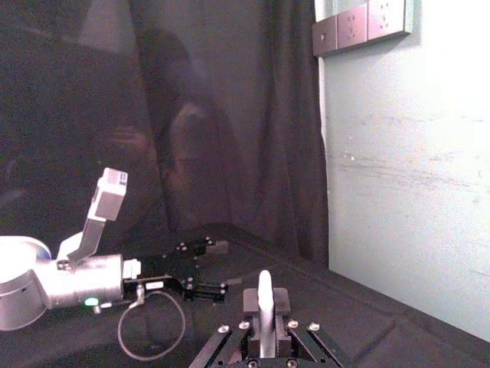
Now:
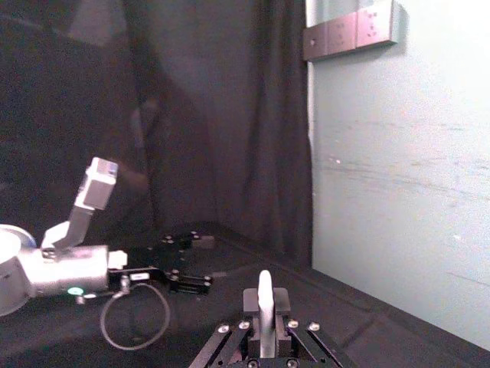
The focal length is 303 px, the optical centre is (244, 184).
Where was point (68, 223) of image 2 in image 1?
[81, 235]
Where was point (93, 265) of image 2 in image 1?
[107, 276]
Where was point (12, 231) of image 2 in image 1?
[28, 243]
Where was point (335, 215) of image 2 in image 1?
[351, 213]
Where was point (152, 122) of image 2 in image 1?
[163, 125]
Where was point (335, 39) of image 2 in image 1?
[346, 32]
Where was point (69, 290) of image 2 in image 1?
[85, 301]
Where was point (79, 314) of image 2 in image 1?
[96, 323]
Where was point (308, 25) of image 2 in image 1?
[318, 20]
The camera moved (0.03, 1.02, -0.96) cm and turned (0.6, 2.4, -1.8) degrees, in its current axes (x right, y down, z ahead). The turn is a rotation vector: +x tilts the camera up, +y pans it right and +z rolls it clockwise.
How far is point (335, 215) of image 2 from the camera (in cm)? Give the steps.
In image 1: (351, 213)
Lens distortion: small
With the camera's turn undone = (351, 213) rotated by (-0.6, -2.4, 1.8) degrees = (336, 219)
Shift in y = 219 - 215 = 4 px, too small to triangulate
Depth by eye ≈ 93.7 cm
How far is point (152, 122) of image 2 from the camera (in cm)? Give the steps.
In image 1: (163, 125)
Lens distortion: small
With the camera's turn undone = (163, 125) rotated by (-0.6, -2.4, 1.8) degrees = (151, 125)
Shift in y = 125 - 122 = 3 px, too small to triangulate
Depth by eye ≈ 81.3 cm
